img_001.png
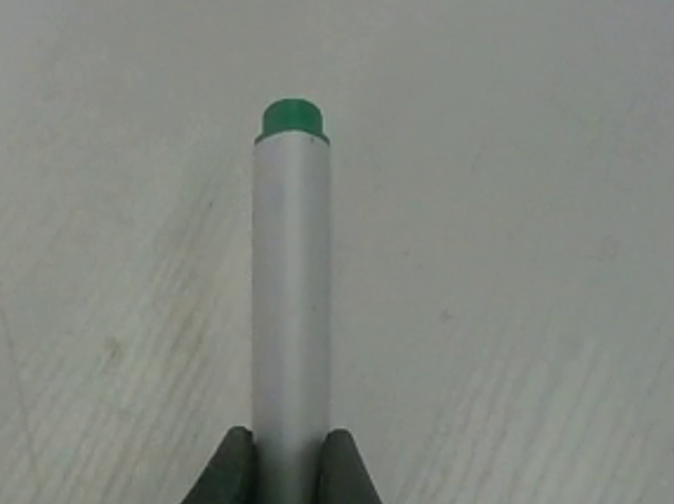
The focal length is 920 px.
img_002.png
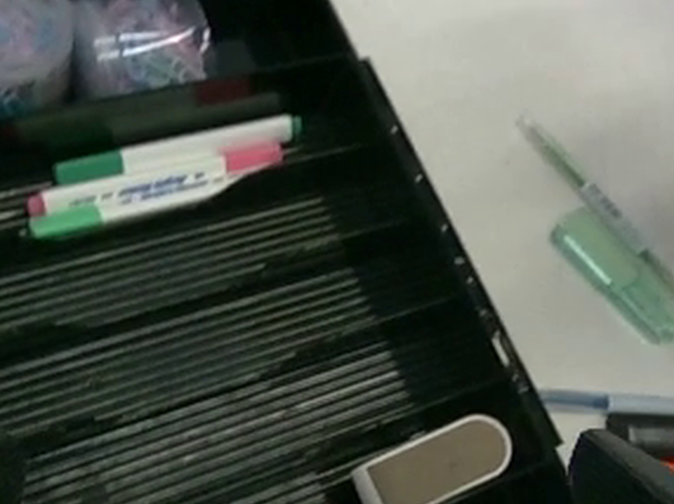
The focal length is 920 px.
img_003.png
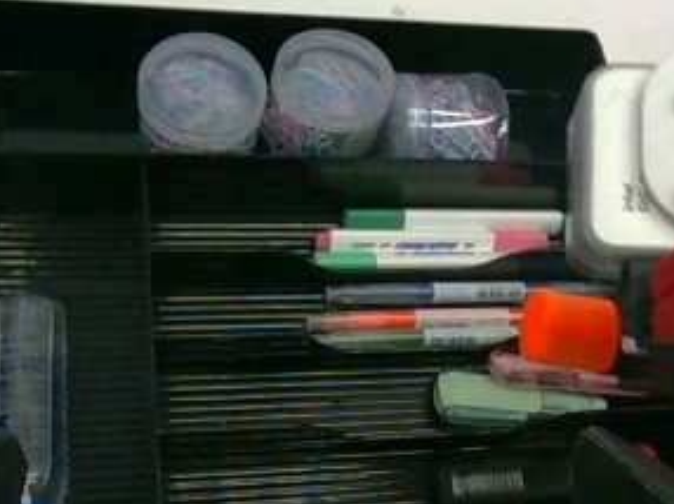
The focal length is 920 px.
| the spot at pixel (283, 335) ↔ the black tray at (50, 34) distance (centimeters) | 18.7 |
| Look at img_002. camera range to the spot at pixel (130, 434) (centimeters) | 37.5 |
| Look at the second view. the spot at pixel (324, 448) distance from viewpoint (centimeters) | 39.5 |
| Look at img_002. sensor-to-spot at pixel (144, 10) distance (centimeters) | 41.4 |
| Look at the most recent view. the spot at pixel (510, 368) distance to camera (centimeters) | 42.1 |
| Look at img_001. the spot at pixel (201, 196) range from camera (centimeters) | 21.2 |
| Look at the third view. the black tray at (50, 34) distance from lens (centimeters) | 45.8 |
